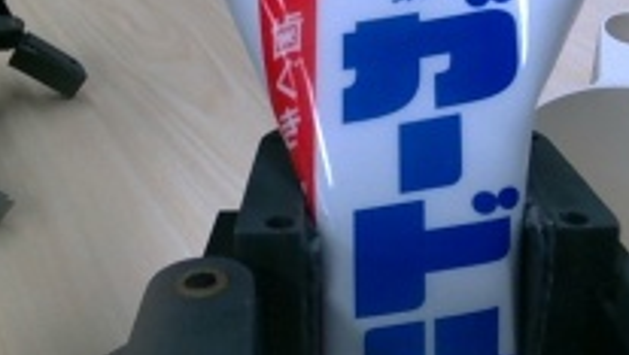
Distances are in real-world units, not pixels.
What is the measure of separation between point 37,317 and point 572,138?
225mm

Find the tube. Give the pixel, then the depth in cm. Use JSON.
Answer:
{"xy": [423, 77], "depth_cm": 7.6}

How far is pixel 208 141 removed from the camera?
349 mm

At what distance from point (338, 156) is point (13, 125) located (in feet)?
1.148

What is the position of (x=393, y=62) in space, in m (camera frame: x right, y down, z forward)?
(0.009, -0.014, 0.076)

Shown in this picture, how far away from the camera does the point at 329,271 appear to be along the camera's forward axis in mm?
83

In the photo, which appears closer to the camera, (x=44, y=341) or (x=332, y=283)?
(x=332, y=283)

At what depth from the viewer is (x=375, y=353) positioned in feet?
0.279

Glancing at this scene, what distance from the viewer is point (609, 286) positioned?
7.5 cm

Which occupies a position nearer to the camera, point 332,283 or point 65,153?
point 332,283

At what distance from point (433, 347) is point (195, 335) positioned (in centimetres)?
3.4

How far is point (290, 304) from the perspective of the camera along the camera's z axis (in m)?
0.079

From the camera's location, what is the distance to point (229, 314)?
2.61 inches

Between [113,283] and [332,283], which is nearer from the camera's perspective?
[332,283]

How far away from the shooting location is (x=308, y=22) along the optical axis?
0.076 metres

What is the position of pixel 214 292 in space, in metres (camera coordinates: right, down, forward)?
(-0.010, 0.012, 0.070)

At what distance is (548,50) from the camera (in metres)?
0.077
